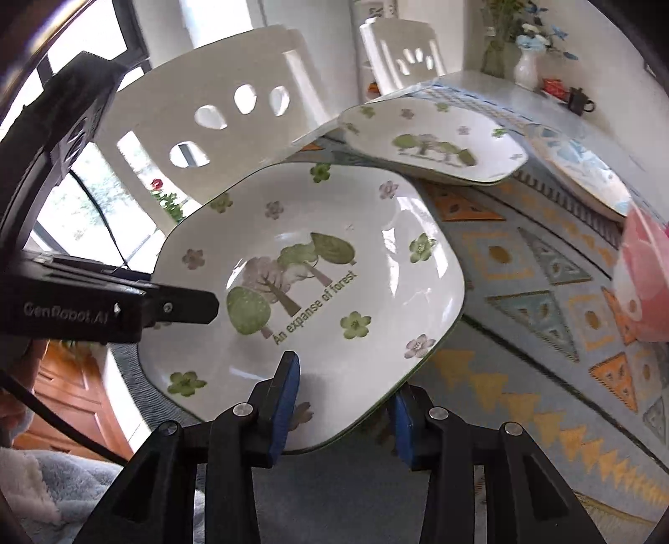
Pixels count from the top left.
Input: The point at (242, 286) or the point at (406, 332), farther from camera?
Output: the point at (242, 286)
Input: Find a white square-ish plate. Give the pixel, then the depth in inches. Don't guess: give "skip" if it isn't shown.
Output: (318, 268), 6 inches
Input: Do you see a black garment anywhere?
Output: no
